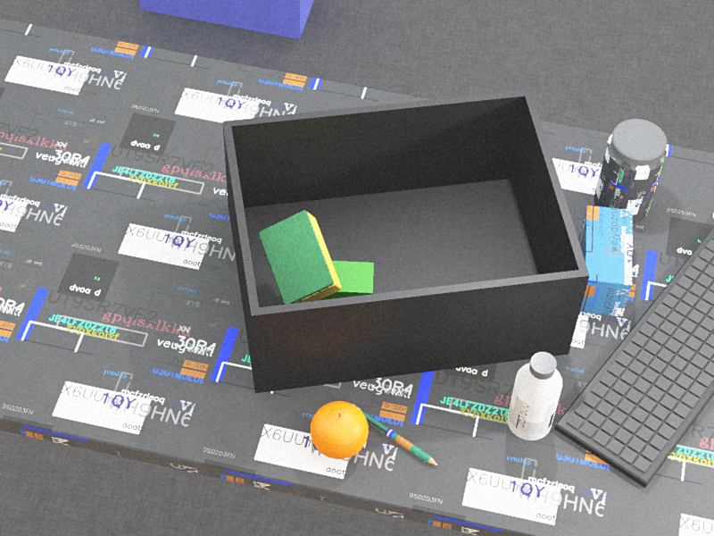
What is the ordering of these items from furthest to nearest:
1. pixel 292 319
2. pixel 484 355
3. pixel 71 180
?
pixel 71 180, pixel 484 355, pixel 292 319

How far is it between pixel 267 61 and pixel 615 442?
1843 millimetres

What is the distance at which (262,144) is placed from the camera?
1895 mm

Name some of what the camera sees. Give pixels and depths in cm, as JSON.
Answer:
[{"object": "pen", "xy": [398, 439], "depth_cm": 178.4}, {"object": "box", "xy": [607, 259], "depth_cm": 187.4}]

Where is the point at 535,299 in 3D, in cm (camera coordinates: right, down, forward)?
(21.3, 3.8, 175.9)

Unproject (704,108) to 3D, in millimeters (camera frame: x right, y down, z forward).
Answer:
(792, -363, 3363)

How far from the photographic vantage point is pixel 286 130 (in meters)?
1.882

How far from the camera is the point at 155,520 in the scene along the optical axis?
8.908 ft

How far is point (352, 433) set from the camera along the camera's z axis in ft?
5.681

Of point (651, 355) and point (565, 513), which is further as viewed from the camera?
point (651, 355)

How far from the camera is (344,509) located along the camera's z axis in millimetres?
2740

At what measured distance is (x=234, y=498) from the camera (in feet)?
9.008

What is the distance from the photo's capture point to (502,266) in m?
1.948

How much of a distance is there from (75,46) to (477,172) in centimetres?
62.9

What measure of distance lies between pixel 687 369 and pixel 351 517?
1.037 m

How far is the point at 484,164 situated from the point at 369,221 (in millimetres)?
175

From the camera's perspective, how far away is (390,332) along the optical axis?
176.5cm

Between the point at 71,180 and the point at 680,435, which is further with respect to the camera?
the point at 71,180
